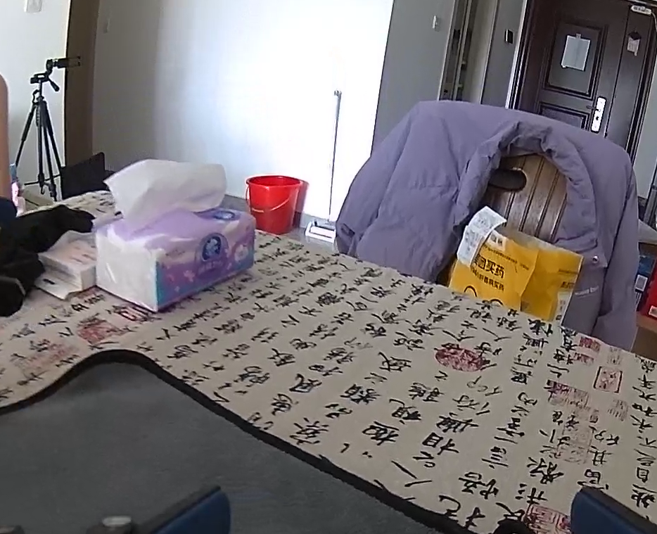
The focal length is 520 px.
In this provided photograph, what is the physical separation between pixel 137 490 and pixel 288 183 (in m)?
2.910

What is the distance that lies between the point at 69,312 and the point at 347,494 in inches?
13.08

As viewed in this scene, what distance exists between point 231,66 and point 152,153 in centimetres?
102.2

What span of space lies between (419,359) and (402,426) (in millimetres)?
91

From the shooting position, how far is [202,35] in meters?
3.274

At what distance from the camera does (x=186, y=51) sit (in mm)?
3386

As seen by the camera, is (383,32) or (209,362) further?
(383,32)

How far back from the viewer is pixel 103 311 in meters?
0.456

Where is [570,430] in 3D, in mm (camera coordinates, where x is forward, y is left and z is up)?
(331, -172, -114)

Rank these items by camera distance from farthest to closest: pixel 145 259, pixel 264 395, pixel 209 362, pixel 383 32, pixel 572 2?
pixel 572 2 → pixel 383 32 → pixel 145 259 → pixel 209 362 → pixel 264 395

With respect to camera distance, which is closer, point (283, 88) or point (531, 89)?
point (283, 88)

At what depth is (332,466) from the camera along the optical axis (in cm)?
27.8

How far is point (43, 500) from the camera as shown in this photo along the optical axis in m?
0.231

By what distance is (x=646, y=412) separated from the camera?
0.357 meters

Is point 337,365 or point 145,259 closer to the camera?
point 337,365

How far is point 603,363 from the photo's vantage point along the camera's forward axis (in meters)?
0.429

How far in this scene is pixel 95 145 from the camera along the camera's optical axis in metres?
4.225

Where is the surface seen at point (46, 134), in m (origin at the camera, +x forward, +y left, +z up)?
(2.375, 1.464, 0.743)

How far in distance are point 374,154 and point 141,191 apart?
2.132ft

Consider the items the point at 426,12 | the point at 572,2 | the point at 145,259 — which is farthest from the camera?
the point at 572,2

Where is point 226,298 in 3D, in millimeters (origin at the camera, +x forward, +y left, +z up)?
(496, 97, -28)

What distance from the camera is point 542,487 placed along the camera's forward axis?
0.276 m

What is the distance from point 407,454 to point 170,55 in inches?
149.36
